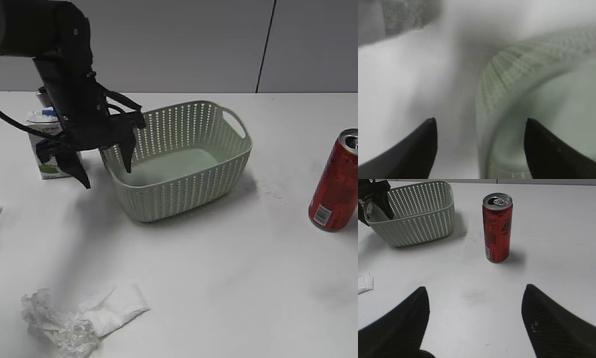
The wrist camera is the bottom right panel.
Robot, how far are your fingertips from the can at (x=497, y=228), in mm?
Around 222 millimetres to the can at (x=497, y=228).

